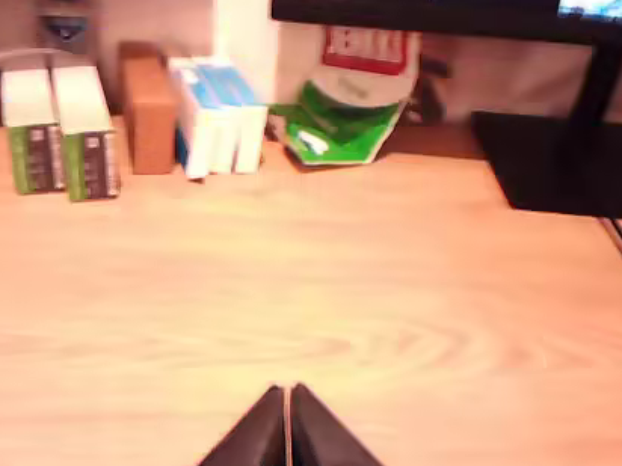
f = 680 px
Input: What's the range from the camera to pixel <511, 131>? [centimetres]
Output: Estimated at 61.1 centimetres.
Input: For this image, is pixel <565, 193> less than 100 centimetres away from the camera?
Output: Yes.
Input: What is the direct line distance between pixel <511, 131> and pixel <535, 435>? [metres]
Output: Around 0.359 metres, point to point.
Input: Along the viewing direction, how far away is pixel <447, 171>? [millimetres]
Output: It's about 546 millimetres away.
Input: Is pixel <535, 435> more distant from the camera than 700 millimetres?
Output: No.
